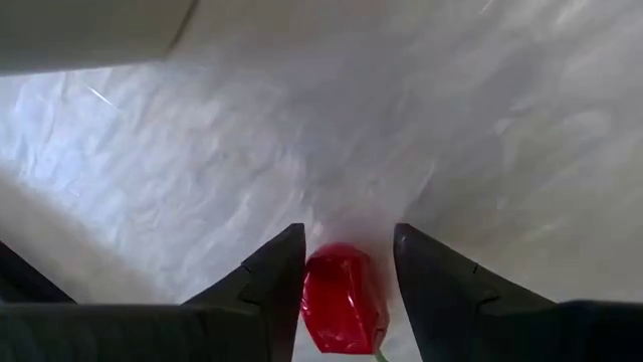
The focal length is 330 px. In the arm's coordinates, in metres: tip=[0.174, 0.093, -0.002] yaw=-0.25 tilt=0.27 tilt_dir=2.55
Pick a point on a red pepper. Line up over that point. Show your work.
Red pepper: at (345, 313)
Where the gripper would land: (359, 228)
Gap right in the image ≈ -0.002 m
Gap up in the image ≈ -0.025 m
Image right, in the arm's axes = (cos(yaw), sin(yaw)) = (cos(-0.25), sin(-0.25)) = (0.969, -0.247)
Image up, in the arm's axes = (-sin(yaw), cos(yaw)) = (0.247, 0.969)
Move = gap right * image right + gap up * image up = -0.002 * (0.969, -0.247) + (-0.025) * (0.247, 0.969) = (-0.008, -0.024) m
Goal = tip + move = (0.174, 0.093) + (-0.008, -0.024) = (0.166, 0.069) m
Length of the move = sqrt((-0.008)^2 + (-0.024)^2) = 0.025 m
Lined up already (within 0.02 m)? 0.025 >= 0.02, so no
